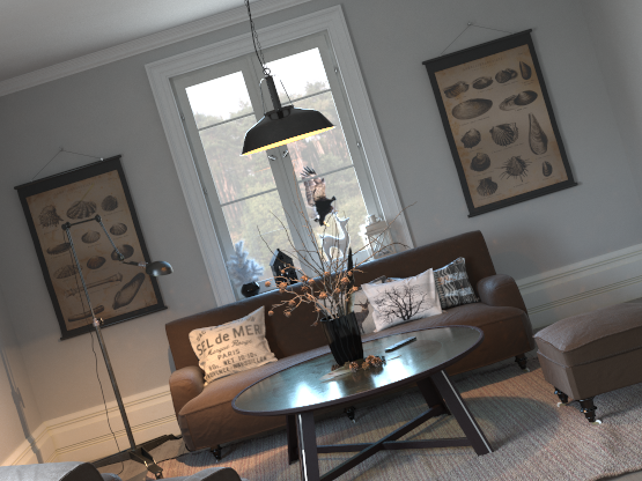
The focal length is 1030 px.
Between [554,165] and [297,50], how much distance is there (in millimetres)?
1962

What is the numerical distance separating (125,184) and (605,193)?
3357 millimetres

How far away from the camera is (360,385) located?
4705 mm

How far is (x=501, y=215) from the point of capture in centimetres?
730

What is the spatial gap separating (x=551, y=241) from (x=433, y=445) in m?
2.76

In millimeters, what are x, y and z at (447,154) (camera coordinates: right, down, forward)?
(878, -605, 7258)

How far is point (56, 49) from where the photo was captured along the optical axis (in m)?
6.50

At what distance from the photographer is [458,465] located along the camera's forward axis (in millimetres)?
4740

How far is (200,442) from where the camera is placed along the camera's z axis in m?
5.95

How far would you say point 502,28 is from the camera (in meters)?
7.24

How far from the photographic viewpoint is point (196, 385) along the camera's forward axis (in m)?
6.13

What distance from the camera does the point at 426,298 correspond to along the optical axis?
20.8 ft

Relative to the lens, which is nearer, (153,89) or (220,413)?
(220,413)

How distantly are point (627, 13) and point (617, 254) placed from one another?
173cm

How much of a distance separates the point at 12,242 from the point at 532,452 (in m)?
4.09

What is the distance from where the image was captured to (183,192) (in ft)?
23.4

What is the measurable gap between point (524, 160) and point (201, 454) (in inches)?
118

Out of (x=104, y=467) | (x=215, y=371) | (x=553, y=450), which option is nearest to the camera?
(x=553, y=450)

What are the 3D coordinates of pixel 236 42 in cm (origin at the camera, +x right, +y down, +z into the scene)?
(-59, -139, 712)

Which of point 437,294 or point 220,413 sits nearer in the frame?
point 220,413

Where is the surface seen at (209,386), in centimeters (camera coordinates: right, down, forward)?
(-67, 88, 616)

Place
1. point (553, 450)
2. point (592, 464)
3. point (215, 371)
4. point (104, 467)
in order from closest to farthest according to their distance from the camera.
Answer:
point (592, 464), point (553, 450), point (215, 371), point (104, 467)

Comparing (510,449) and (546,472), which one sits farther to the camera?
(510,449)
